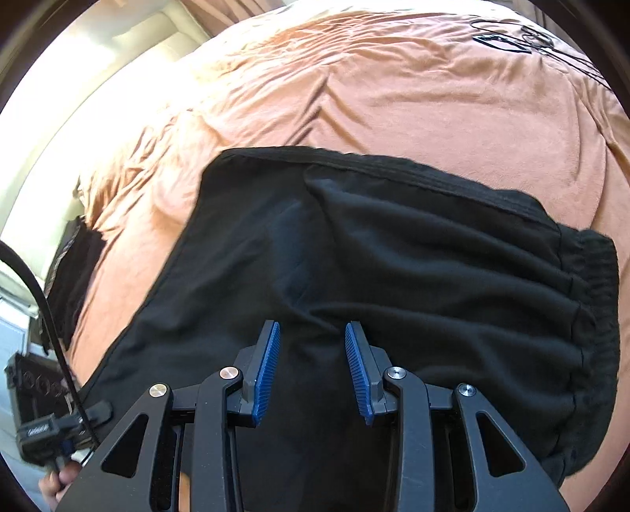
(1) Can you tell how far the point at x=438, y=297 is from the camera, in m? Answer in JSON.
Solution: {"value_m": 0.134}
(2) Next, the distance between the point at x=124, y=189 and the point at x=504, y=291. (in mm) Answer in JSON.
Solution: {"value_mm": 765}
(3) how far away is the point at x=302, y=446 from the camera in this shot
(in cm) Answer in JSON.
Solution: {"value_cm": 12.3}
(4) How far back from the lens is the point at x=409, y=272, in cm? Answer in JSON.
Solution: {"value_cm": 14.0}
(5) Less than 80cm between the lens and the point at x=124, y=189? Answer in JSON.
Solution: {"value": true}
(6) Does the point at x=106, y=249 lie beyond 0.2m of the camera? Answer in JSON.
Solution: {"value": true}
